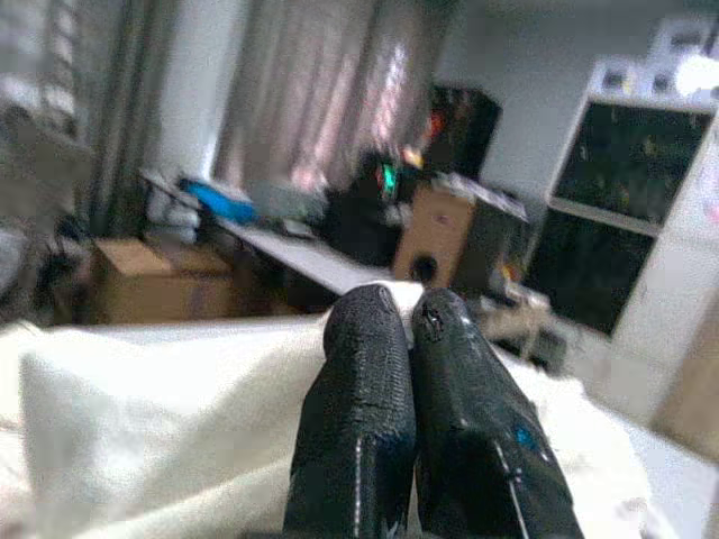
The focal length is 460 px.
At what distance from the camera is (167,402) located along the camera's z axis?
0.330 ft

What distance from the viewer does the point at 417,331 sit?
8.1 cm

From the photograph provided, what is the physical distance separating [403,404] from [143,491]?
0.071 meters

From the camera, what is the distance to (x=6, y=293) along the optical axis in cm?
98.9

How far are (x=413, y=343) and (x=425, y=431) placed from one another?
0.020 metres

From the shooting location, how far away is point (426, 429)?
64mm

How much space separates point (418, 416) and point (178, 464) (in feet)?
0.201

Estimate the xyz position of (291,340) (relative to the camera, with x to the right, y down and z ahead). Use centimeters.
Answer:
(-1.5, 1.5, 9.7)

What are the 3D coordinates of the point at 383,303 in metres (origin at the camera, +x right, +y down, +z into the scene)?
(0.004, 0.006, 0.083)

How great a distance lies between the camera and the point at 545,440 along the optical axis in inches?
2.46

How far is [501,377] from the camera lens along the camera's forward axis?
0.222 feet

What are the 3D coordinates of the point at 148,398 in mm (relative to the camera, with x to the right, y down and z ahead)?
(-48, 29, 101)

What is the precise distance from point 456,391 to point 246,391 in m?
0.051

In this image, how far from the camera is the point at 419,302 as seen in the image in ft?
0.296

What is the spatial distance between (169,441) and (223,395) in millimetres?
16

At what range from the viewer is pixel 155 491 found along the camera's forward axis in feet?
0.321

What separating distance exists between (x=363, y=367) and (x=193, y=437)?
54mm

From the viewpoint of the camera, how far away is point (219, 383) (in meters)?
0.099
